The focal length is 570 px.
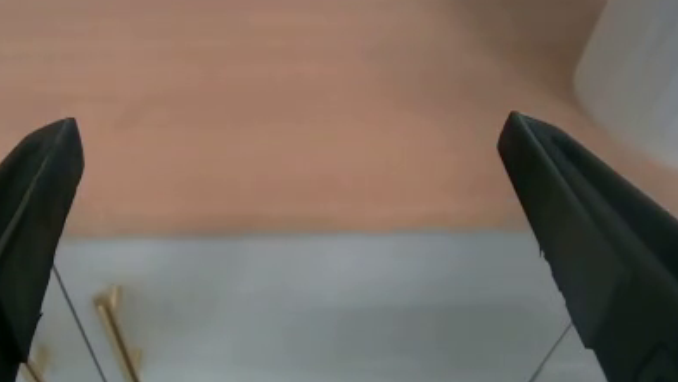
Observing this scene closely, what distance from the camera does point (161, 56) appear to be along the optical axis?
0.430 metres

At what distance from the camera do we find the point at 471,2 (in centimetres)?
54.0

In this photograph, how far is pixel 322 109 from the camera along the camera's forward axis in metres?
0.400

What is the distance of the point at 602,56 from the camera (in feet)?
1.335

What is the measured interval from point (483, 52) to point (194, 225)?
0.287 m

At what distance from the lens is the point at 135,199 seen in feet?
1.053

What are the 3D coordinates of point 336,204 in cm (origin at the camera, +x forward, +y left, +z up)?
(33.8, 0.2, -0.8)

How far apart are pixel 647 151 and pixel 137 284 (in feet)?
1.150

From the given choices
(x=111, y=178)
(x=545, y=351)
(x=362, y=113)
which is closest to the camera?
(x=111, y=178)

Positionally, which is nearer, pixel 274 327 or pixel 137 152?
pixel 137 152

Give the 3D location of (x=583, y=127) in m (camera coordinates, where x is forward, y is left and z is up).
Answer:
(0.415, -0.167, 0.045)

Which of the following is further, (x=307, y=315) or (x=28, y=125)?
(x=307, y=315)

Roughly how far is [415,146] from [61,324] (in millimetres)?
294

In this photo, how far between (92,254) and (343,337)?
0.221m

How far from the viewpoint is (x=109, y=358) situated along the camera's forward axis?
0.457 metres

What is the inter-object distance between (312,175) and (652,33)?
22.3cm

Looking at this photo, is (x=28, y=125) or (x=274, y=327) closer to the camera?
(x=28, y=125)

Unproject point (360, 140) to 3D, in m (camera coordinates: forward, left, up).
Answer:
(0.381, -0.014, 0.034)

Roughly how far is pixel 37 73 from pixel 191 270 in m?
0.198

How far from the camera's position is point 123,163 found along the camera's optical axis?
0.341 m

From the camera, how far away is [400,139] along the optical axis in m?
0.387

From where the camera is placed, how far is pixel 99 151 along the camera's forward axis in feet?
1.134

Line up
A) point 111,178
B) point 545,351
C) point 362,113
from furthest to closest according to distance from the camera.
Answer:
point 545,351, point 362,113, point 111,178
